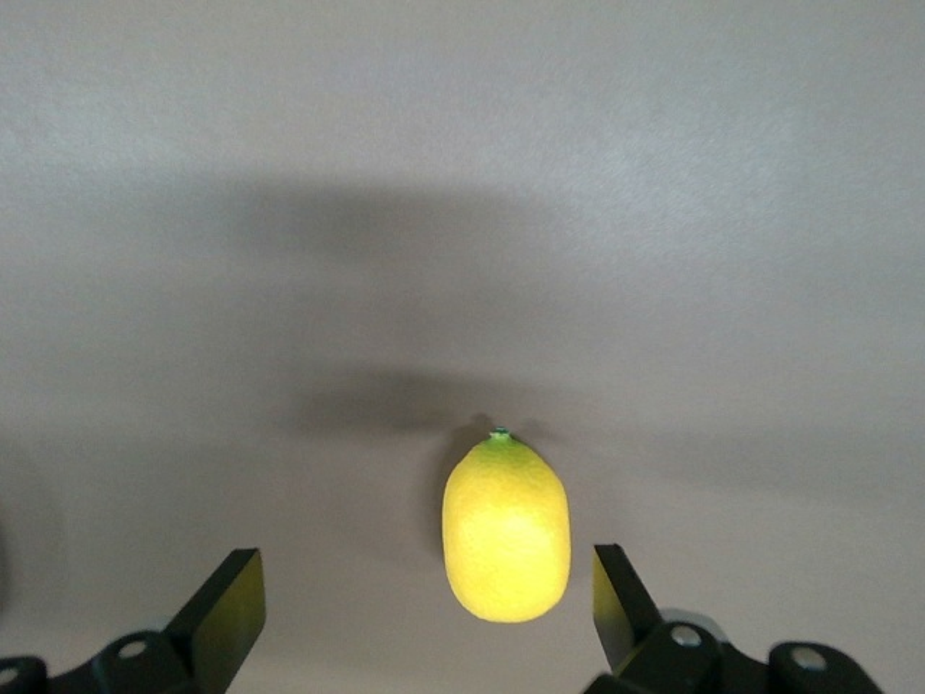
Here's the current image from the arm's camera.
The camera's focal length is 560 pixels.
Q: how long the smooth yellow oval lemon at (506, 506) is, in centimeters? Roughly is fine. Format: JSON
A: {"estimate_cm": 9}
